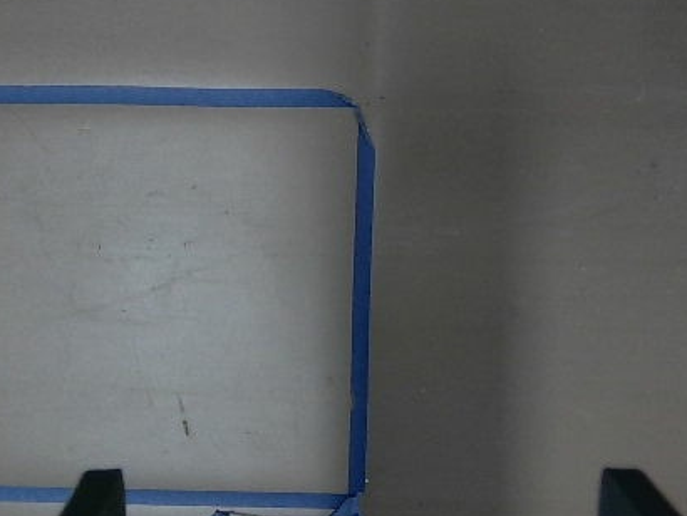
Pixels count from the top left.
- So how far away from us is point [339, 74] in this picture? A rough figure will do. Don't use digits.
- Forty-two centimetres
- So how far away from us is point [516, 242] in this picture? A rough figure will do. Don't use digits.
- Forty-five centimetres
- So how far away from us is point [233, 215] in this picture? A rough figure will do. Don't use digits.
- Forty-four centimetres
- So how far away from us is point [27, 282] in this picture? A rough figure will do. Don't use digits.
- Forty-four centimetres
